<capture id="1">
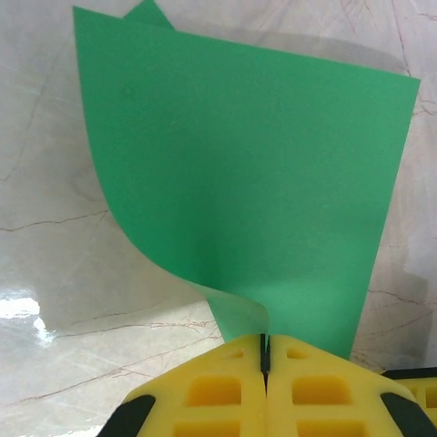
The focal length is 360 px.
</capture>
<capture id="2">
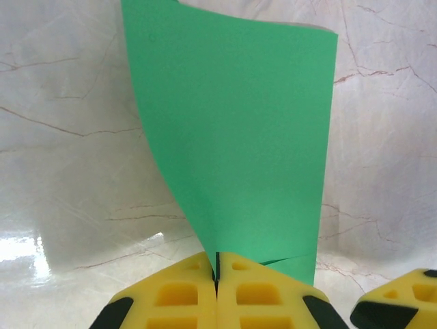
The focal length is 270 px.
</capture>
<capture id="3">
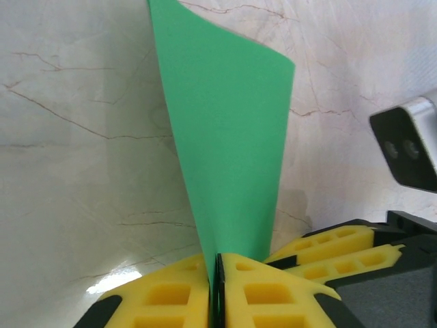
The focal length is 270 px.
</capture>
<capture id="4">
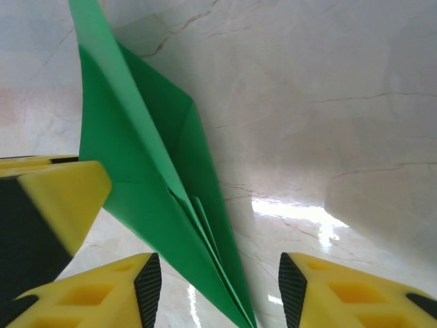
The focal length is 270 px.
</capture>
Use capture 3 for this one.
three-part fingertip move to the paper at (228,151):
right: 5 mm; up: 26 mm; forward: 42 mm
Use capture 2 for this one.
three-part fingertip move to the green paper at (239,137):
right: 9 mm; up: 35 mm; forward: 34 mm
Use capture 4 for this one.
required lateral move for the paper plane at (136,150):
left
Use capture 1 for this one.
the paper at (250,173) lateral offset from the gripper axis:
left: 4 mm
